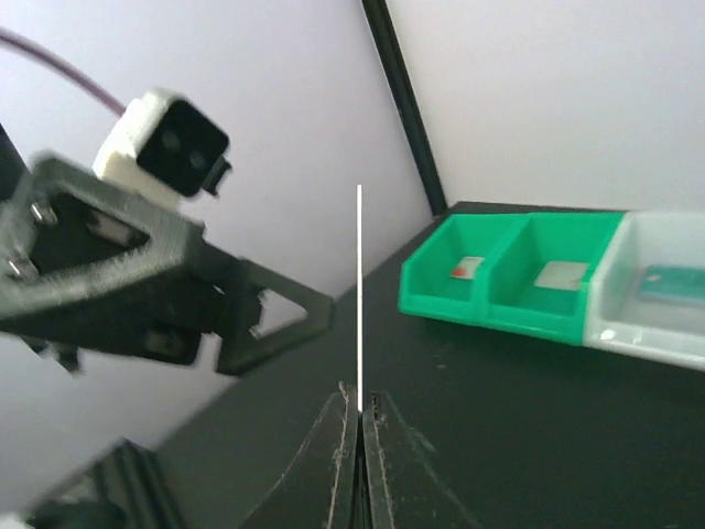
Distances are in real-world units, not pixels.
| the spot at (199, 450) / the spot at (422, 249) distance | 41 cm. |
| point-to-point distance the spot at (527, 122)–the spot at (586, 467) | 53 cm. |
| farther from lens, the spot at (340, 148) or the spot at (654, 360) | The spot at (340, 148). |
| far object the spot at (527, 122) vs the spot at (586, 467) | The spot at (527, 122). |
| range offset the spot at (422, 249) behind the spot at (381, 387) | 9 cm. |
